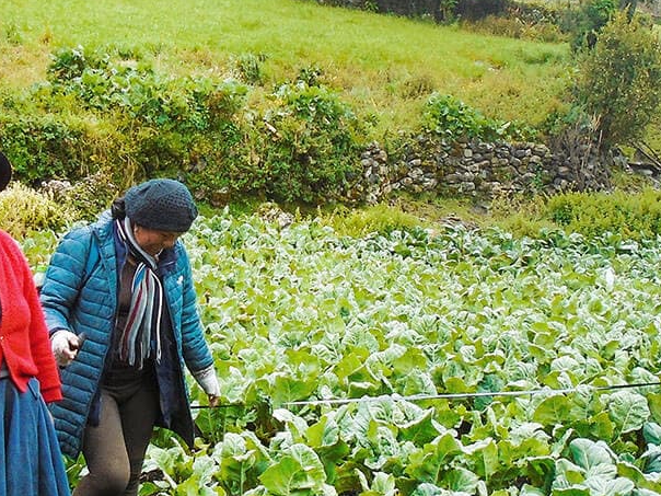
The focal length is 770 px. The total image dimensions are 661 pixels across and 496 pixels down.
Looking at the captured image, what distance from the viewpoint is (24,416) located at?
225 cm

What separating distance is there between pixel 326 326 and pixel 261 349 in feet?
2.67

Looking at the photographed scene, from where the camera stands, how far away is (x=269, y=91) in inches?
610

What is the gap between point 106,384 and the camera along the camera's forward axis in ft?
9.29

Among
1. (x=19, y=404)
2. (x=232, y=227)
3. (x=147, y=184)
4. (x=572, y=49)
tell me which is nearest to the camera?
(x=19, y=404)

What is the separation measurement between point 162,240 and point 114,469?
2.83 feet

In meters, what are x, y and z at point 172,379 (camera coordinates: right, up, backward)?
(-0.63, -0.52, -3.00)

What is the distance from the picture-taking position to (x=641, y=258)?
11.7 meters

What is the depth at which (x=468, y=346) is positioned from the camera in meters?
5.42

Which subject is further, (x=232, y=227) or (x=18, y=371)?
(x=232, y=227)

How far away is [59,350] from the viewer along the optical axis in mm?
2473

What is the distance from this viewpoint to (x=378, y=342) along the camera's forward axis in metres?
5.57

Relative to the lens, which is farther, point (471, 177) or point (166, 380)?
point (471, 177)

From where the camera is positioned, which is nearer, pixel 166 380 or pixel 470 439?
pixel 166 380

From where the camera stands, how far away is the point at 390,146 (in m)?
15.0

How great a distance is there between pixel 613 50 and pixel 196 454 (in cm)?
1497

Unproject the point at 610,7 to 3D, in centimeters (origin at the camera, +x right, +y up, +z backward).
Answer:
(707, 619, -2188)

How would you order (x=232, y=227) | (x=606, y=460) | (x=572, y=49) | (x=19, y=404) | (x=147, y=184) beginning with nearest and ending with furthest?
(x=19, y=404) → (x=147, y=184) → (x=606, y=460) → (x=232, y=227) → (x=572, y=49)

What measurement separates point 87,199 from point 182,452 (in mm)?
7839

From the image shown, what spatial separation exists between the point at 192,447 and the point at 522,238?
9.89 metres

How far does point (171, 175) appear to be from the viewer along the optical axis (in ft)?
38.5

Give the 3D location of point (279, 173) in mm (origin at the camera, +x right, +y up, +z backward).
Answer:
(-892, 1248, -13160)

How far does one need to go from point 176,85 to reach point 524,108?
27.0 feet
